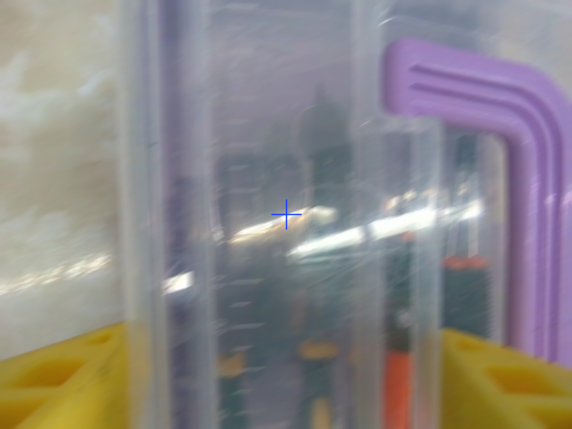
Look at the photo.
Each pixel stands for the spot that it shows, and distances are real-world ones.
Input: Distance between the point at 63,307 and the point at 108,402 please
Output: 13 cm.
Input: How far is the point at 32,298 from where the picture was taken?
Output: 18 cm.
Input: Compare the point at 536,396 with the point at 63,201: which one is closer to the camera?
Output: The point at 536,396.
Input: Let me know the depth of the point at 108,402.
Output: 8 cm.
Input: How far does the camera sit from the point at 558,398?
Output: 6 cm.
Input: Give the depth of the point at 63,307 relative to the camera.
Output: 18 cm.
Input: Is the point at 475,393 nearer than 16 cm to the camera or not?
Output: Yes.
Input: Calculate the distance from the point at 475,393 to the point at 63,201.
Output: 19 cm.
